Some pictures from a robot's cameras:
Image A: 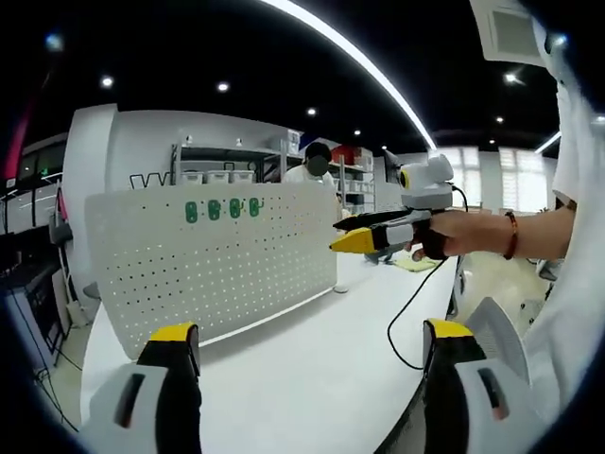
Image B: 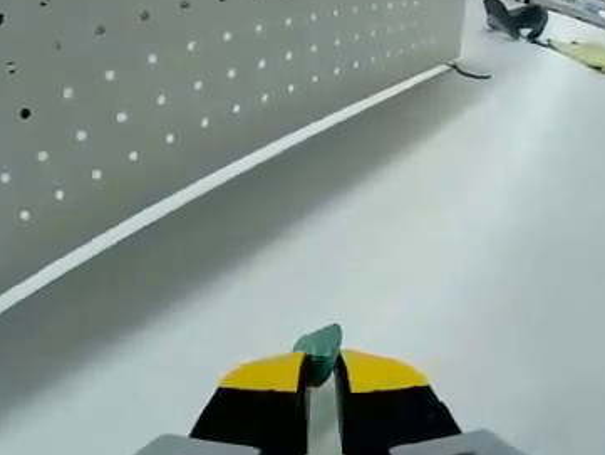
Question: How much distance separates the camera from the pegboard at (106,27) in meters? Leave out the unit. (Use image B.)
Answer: 0.14

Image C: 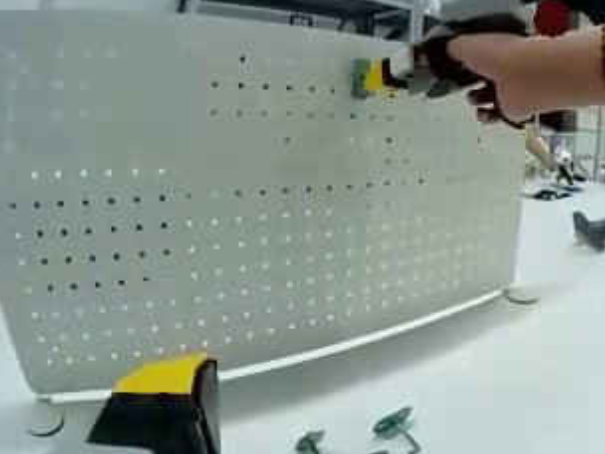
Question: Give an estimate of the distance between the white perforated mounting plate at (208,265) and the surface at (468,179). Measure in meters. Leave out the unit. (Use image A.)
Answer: 6.10

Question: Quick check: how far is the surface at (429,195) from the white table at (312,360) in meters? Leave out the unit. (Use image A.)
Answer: 0.38

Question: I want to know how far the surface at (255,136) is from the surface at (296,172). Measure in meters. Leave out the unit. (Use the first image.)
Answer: 1.92

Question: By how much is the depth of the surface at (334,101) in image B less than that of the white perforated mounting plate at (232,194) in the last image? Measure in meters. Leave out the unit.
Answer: 0.12

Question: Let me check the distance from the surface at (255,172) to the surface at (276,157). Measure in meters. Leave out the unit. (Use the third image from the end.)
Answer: 0.44

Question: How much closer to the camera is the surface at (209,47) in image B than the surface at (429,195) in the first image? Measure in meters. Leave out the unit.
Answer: 0.03

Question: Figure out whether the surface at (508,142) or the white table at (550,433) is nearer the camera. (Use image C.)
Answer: white table at (550,433)

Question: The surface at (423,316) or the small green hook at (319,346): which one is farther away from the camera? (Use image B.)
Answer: surface at (423,316)

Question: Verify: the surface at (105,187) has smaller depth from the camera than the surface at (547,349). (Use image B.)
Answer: No

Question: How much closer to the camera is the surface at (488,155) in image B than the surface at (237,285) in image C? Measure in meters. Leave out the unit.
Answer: 0.18

